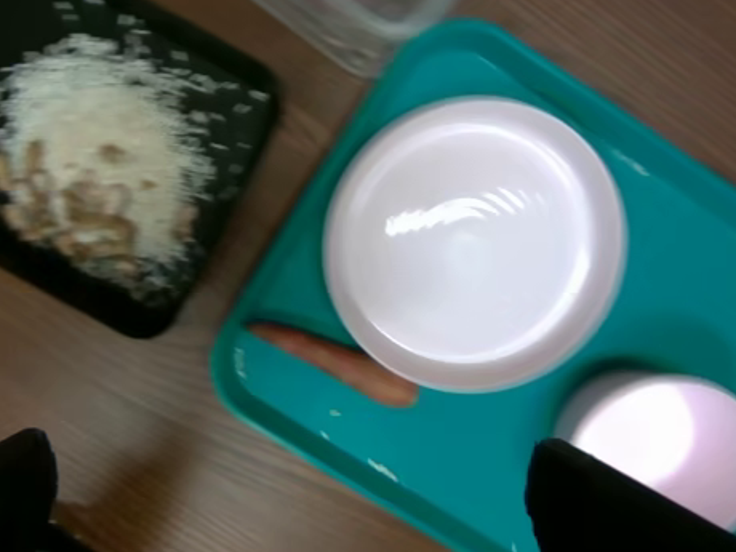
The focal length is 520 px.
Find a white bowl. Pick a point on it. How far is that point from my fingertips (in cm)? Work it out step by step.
Where the fingertips would meet: pixel (287, 458), depth ≈ 9.5 cm
White bowl: pixel (474, 252), depth ≈ 34.4 cm
Forward = object depth − fingertip depth = 34.4 − 9.5 = 24.9 cm
Right of the fingertips ≈ 12.1 cm
Down from the fingertips ≈ -4.9 cm
Distance = √(forward² + right² + down²) = √(24.9² + 12.1² + (-4.9)²) = 28.1 cm
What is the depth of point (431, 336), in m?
0.354
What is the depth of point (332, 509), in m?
0.391
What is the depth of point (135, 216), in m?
0.349
